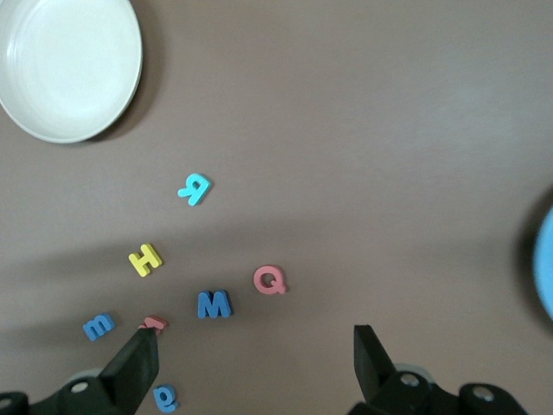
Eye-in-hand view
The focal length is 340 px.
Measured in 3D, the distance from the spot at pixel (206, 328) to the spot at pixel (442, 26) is 0.418 m.
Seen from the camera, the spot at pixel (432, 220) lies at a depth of 0.347 m.
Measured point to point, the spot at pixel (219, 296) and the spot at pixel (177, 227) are 0.094 m apart.
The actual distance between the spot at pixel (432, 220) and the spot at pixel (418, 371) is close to 0.166 m.
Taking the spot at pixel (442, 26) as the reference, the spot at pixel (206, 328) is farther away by 0.072 m.
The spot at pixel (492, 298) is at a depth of 0.342 m.
